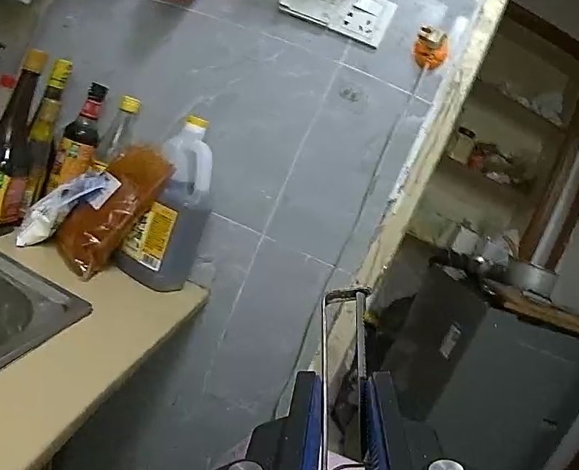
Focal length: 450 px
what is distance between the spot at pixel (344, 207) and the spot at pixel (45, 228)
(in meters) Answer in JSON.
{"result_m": 0.447}

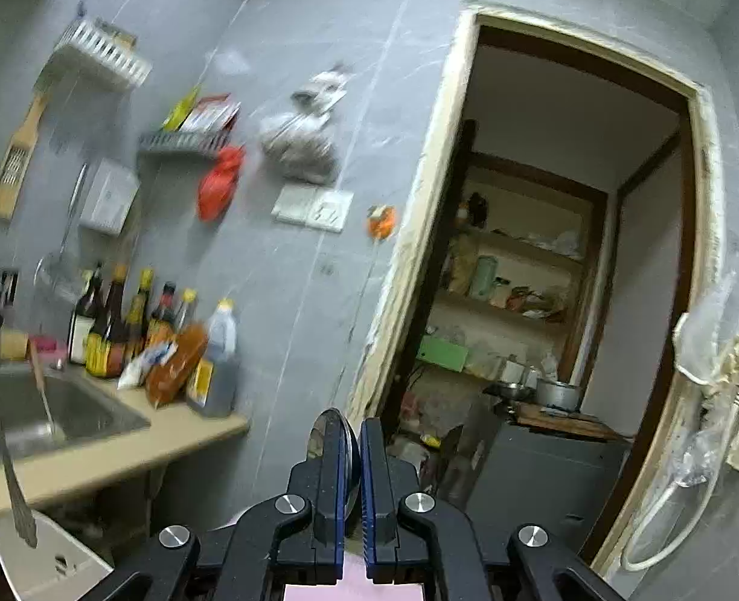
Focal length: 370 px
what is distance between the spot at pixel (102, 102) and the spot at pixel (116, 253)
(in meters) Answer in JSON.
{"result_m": 0.422}

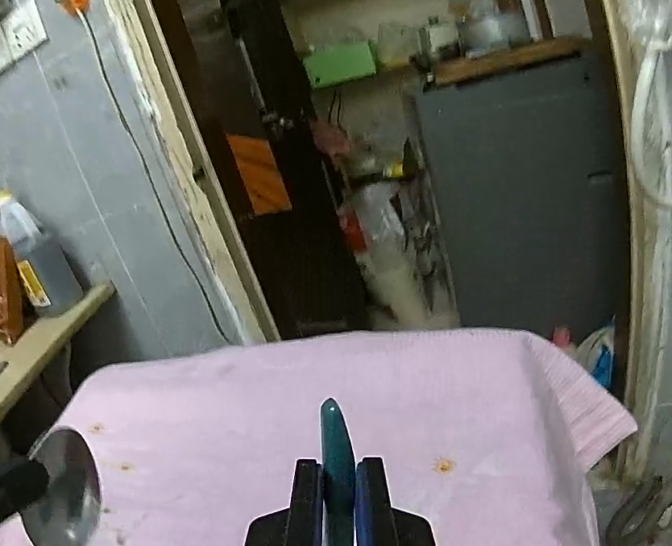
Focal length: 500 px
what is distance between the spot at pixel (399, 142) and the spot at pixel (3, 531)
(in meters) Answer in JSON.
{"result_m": 1.857}

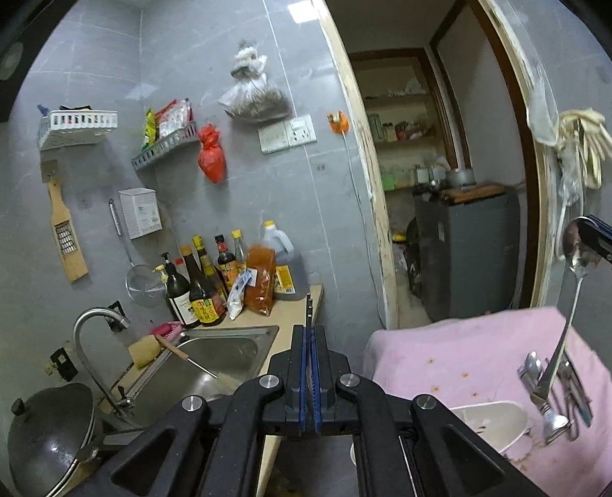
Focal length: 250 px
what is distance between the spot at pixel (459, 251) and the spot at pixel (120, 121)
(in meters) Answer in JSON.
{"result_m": 1.532}

